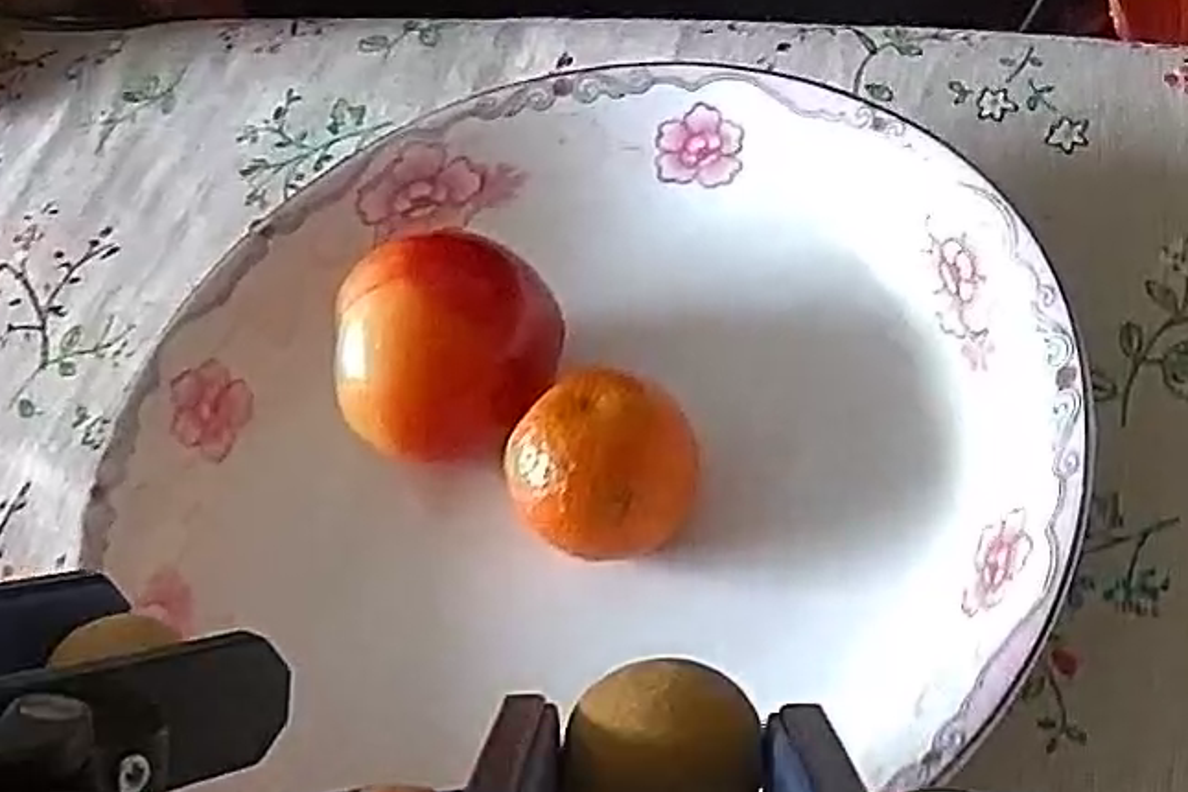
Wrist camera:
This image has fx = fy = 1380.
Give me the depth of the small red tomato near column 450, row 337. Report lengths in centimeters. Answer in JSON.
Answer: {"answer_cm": 24.5}
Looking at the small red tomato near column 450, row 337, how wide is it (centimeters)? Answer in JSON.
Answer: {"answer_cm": 4.2}
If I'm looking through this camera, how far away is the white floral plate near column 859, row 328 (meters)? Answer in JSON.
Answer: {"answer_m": 0.255}
